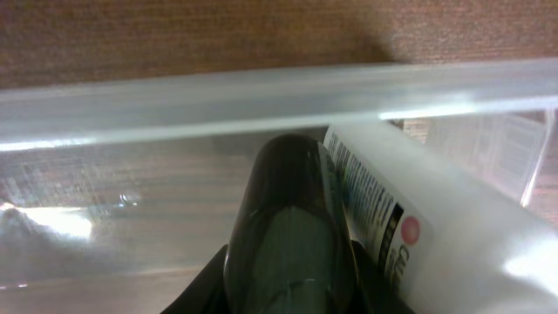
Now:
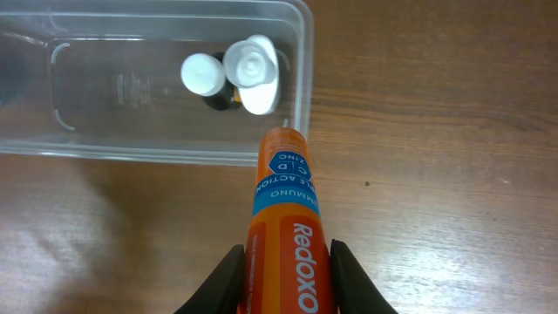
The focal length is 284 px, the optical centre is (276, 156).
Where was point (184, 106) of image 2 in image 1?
[176, 215]
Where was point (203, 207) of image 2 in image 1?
out of view
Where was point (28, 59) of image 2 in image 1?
out of view
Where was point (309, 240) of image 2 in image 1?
on the gripper
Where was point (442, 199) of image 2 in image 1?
out of view
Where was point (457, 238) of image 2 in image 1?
out of view
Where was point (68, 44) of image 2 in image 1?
out of view
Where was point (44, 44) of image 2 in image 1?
out of view
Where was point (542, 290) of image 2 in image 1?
out of view
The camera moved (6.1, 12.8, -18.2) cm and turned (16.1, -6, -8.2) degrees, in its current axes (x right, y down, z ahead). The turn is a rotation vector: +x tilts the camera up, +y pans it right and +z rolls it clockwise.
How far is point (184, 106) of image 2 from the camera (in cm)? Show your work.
Same point in image 1: (176, 215)
Lens distortion: small
With the camera's turn undone = (176, 215) rotated by (-16.1, 6, 8.2) degrees = (187, 287)
Disparity in y = 287 − 106 = 181 px
Pixels from centre = 287 − 156 = 131 px
Depth = (focal length × move down − pixels from centre × move ahead) ÷ disparity = (284 × 12.8 − 131 × (-18.2)) ÷ 181 = (3635.2 − (-2384.2)) ÷ 181 = 6019.4 ÷ 181 = 33.3 cm
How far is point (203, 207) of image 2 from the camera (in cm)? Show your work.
Same point in image 1: out of view, so can't triangulate
Estimated depth ≈ 34.7 cm
